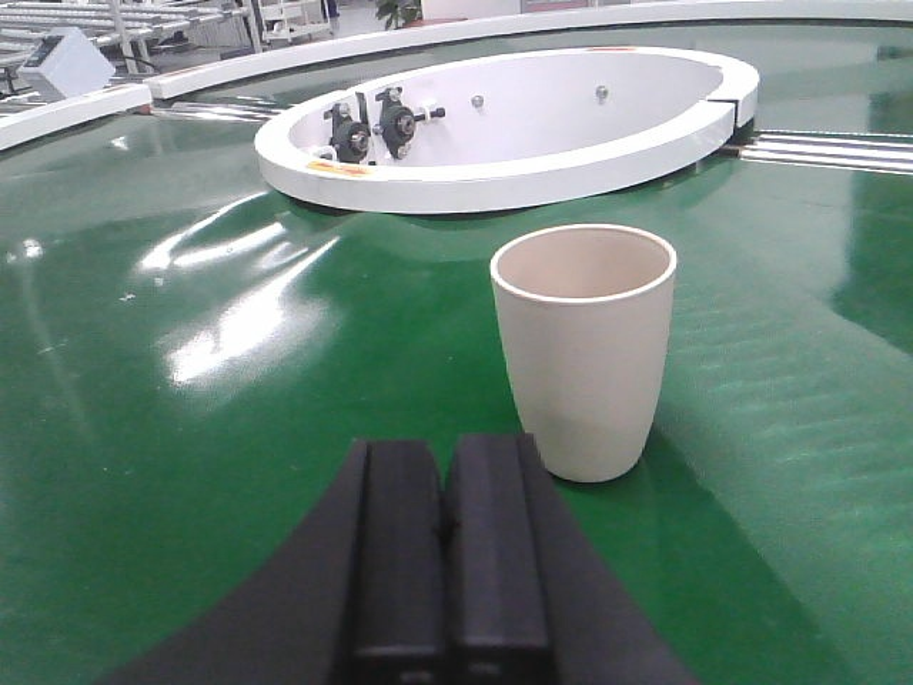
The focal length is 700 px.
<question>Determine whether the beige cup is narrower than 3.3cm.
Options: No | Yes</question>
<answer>No</answer>
